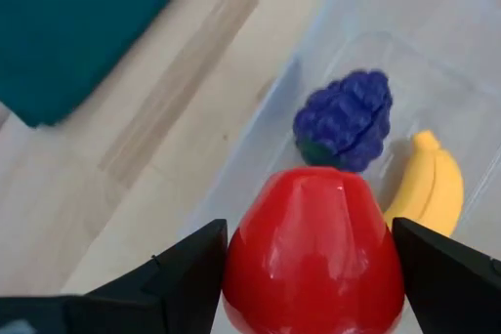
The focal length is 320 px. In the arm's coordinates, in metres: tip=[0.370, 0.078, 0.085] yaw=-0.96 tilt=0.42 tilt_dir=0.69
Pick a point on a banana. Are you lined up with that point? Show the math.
Banana: pixel (428, 201)
Where the gripper would land: (309, 231)
Offset right in the image ≈ 0.064 m
Offset up in the image ≈ 0.010 m
Image right, in the arm's axes = (cos(yaw), sin(yaw)) = (cos(-0.96), sin(-0.96)) = (0.574, -0.819)
Image up, in the arm's axes = (-sin(yaw), cos(yaw)) = (0.819, 0.574)
Move = offset right × image right + offset up × image up = 0.064 × (0.574, -0.819) + 0.010 × (0.819, 0.574) = (0.045, -0.047) m
Target = tip + move = (0.370, 0.078) + (0.045, -0.047) = (0.415, 0.031) m
Distance to move = √(0.045² + (-0.047)²) = 0.065 m
Lined up (within 0.02 m)? 0.065 ≥ 0.02, so no
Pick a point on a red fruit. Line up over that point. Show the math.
Red fruit: pixel (313, 284)
Where the gripper would land: (309, 231)
Offset right in the image ≈ -0.002 m
Offset up in the image ≈ -0.007 m
Image right, in the arm's axes = (cos(yaw), sin(yaw)) = (cos(-0.96), sin(-0.96)) = (0.574, -0.819)
Image up, in the arm's axes = (-sin(yaw), cos(yaw)) = (0.819, 0.574)
Move = offset right × image right + offset up × image up = -0.002 × (0.574, -0.819) + (-0.007) × (0.819, 0.574) = (-0.007, -0.002) m
Target = tip + move = (0.370, 0.078) + (-0.007, -0.002) = (0.363, 0.076) m
Distance to move = √((-0.007)² + (-0.002)²) = 0.007 m
Lined up to begin with (within 0.02 m)? 0.007 < 0.02, so yes
